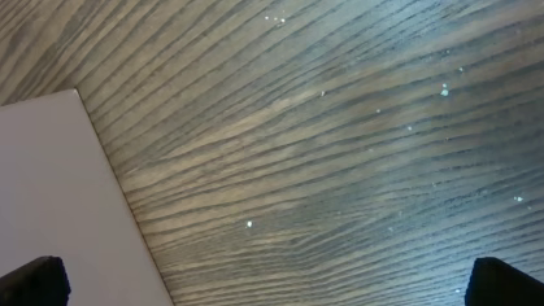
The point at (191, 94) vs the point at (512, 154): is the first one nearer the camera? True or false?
False.
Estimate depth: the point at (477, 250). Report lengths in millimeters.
201
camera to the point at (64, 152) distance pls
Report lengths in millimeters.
245
